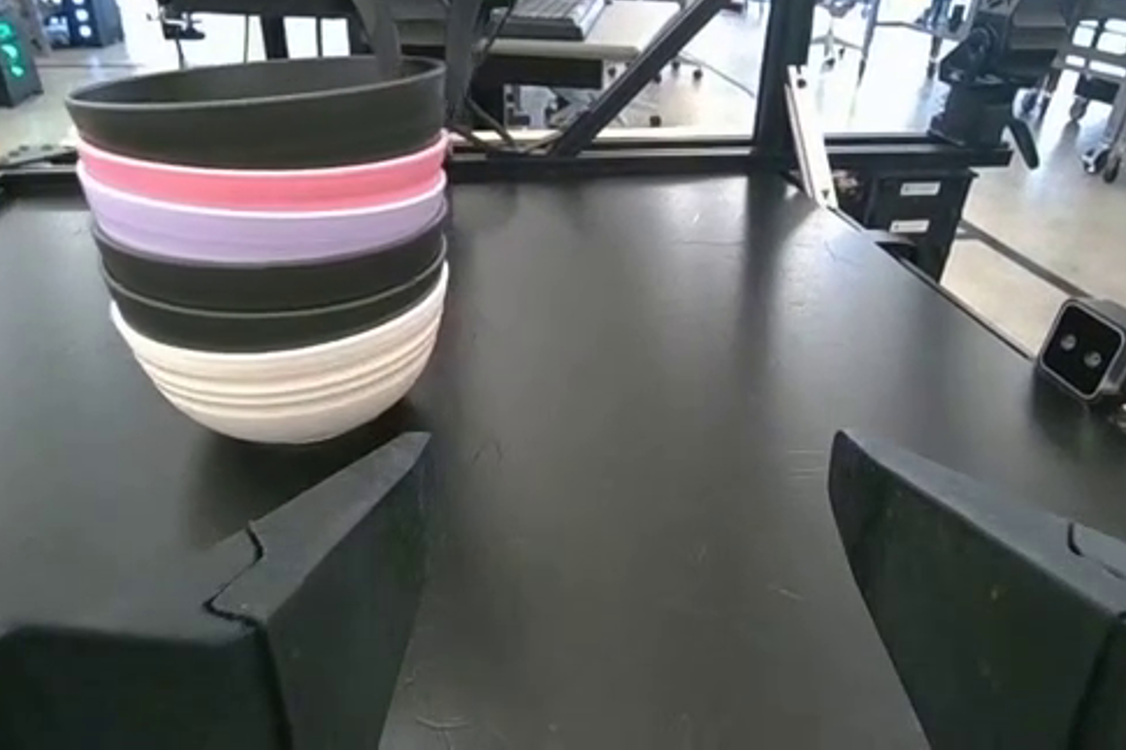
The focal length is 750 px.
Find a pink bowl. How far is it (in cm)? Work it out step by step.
Pixel: (365, 184)
Edges: (94, 177), (442, 173)
Size in pixels = √((442 − 94)² + (177 − 173)²) = 348 px
Physical size ≈ 12.0 cm
Depth = focal length × physical size ÷ size in pixels = 750 × 12.0 ÷ 348 = 25.9 cm
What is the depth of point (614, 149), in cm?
78.3
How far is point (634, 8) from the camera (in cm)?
140.8
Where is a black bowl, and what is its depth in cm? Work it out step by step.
Pixel: (289, 112)
Edges: (76, 123), (442, 108)
Size in pixels = √((442 − 76)² + (123 − 108)²) = 366 px
Physical size ≈ 12.4 cm
Depth = focal length × physical size ÷ size in pixels = 750 × 12.4 ÷ 366 = 25.4 cm
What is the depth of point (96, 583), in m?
0.285
